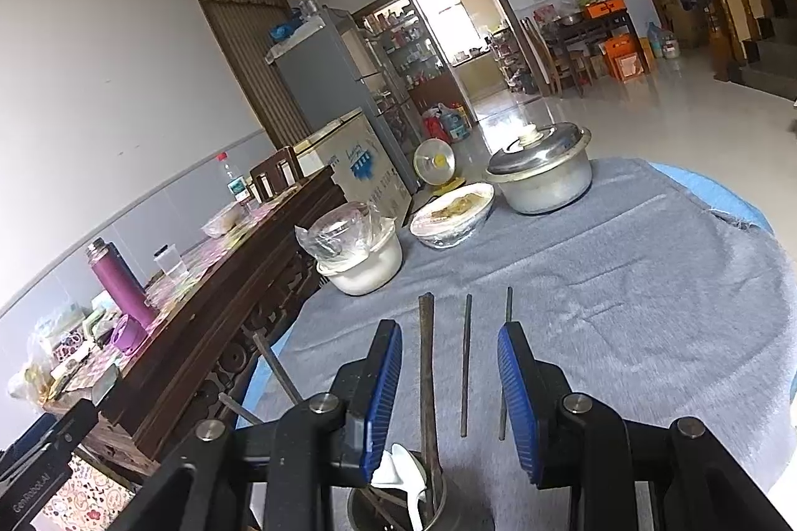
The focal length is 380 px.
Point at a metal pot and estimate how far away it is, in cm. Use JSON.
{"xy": [544, 171], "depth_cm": 64.0}
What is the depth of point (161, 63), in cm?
168.9
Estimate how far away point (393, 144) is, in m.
3.085
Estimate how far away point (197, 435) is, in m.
0.062
